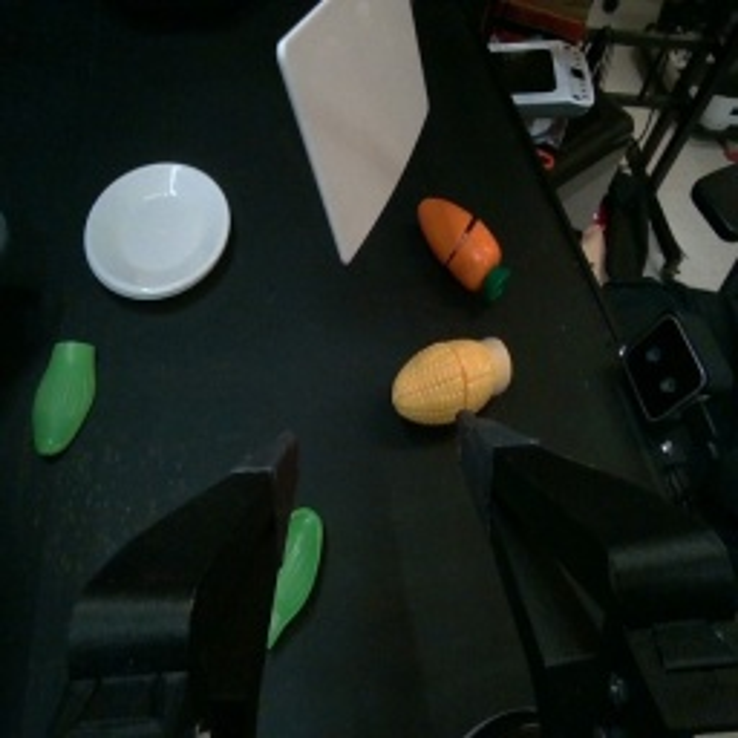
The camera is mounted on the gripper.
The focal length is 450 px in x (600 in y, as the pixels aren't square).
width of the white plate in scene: 0.101 m
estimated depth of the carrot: 0.335 m
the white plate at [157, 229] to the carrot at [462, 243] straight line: 0.229 m
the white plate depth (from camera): 0.339 m
